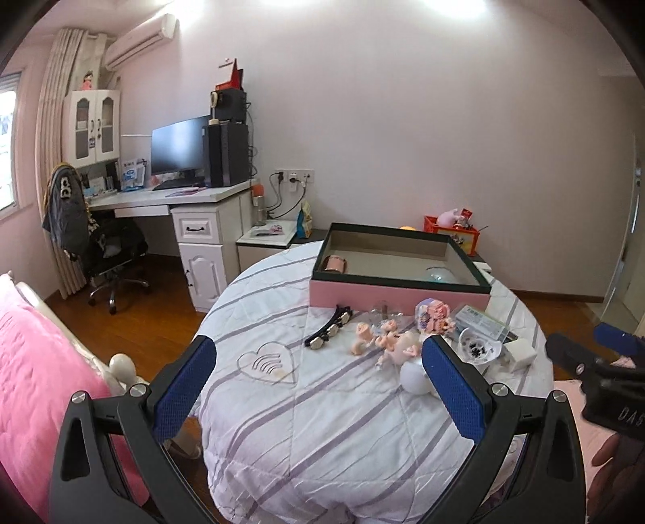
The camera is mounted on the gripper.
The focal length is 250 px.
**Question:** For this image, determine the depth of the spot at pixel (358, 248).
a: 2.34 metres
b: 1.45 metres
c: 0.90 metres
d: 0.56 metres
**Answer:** d: 0.56 metres

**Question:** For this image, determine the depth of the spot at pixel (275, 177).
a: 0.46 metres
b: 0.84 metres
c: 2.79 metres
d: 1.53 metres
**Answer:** d: 1.53 metres

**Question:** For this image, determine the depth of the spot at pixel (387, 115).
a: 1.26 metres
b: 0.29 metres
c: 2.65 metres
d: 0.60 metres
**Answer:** a: 1.26 metres

